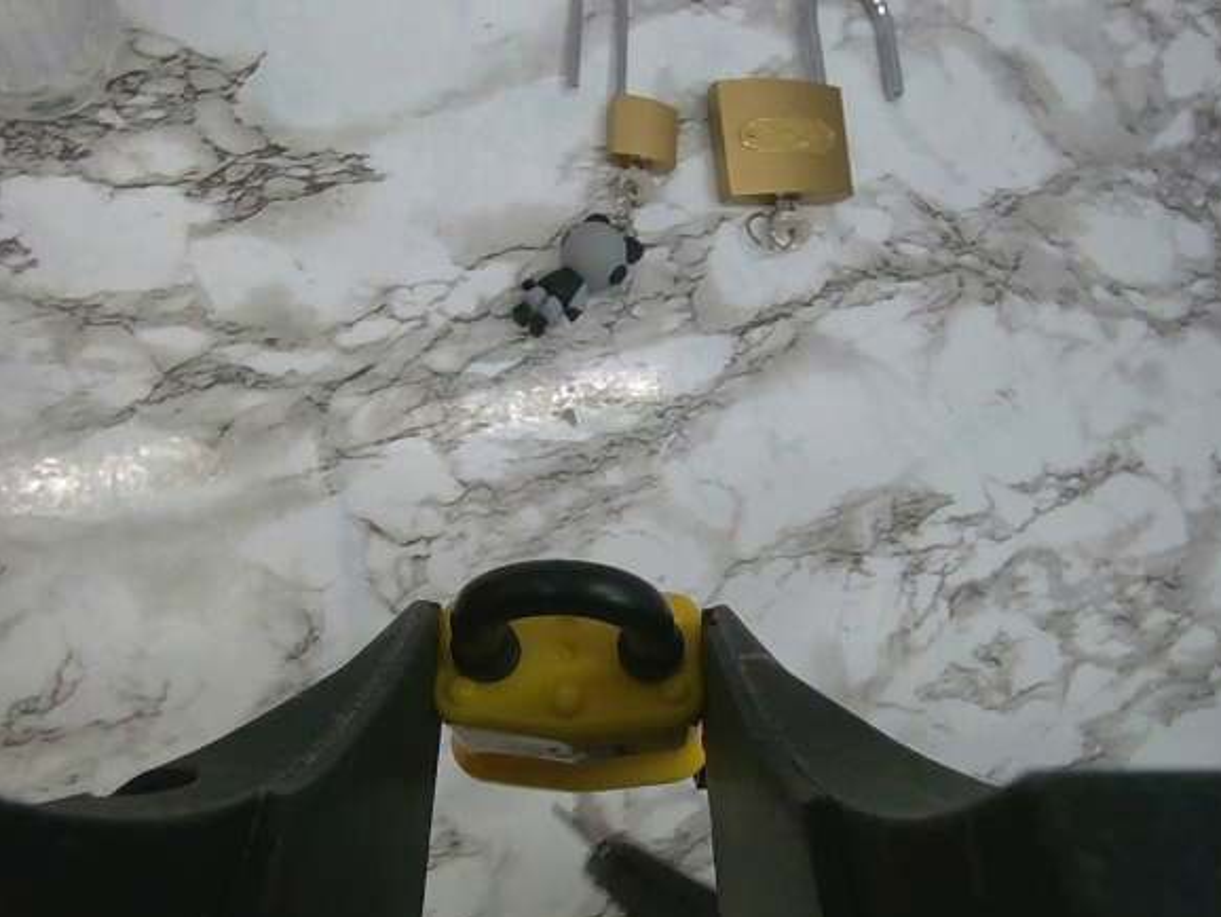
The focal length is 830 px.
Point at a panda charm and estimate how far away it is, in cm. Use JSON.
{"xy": [598, 254], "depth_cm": 32.7}
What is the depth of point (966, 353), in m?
0.424
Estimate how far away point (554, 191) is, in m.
0.343
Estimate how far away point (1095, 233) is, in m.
0.458
